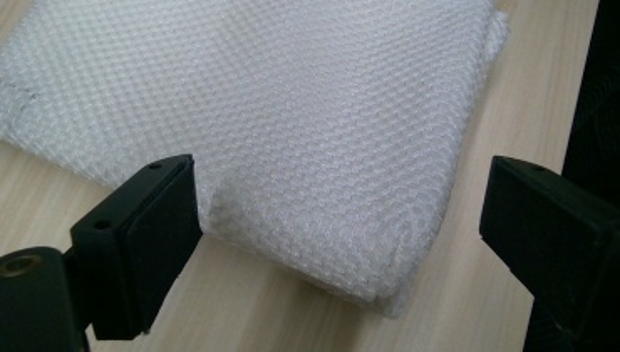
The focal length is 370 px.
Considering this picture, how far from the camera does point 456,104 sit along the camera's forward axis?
15.1cm

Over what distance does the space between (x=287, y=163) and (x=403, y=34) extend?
3.18 inches

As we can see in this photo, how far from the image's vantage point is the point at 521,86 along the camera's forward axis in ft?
0.58

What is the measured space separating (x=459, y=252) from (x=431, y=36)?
0.10m

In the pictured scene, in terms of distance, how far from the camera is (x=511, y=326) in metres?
0.15

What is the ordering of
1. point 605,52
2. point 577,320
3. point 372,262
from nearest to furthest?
point 577,320, point 372,262, point 605,52

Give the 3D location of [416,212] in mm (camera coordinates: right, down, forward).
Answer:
(40, 13, 135)

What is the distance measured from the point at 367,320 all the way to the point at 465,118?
93mm

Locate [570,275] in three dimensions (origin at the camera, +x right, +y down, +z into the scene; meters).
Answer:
(0.052, 0.020, 0.071)

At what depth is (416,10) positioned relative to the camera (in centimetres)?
16.7

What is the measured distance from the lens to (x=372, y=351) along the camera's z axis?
5.67 inches

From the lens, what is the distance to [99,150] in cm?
14.6

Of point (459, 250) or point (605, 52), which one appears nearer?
point (459, 250)

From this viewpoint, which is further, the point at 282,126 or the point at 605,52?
the point at 605,52

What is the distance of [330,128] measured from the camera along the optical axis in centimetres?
15.0

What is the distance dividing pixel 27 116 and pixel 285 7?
119 millimetres

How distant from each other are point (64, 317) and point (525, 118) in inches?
7.46

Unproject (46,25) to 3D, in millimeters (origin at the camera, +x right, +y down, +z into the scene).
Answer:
(-116, -66, 160)

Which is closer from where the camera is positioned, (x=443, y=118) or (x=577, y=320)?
(x=577, y=320)

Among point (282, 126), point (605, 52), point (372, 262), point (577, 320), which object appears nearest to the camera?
point (577, 320)

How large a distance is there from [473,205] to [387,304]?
0.06 metres

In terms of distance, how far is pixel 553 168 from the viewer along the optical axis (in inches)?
6.55

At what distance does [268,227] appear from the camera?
0.14 metres
